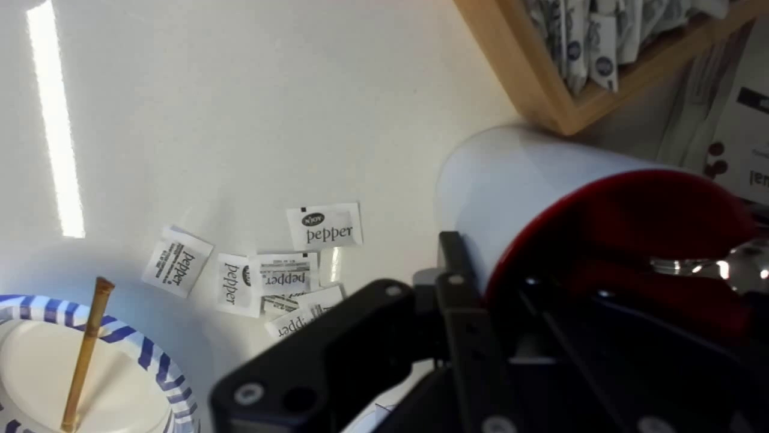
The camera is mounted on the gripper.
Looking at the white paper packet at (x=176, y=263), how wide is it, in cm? My estimate is 2.6 cm.
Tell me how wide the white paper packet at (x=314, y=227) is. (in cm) About 2.4 cm across.
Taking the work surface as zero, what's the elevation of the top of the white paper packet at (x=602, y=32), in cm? It reaches 6.3 cm.
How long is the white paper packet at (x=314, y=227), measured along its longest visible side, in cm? I'd guess 3.8 cm.
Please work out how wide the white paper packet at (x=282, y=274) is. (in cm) It's about 3.2 cm across.
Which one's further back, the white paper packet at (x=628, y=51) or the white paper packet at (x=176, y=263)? The white paper packet at (x=176, y=263), by depth.
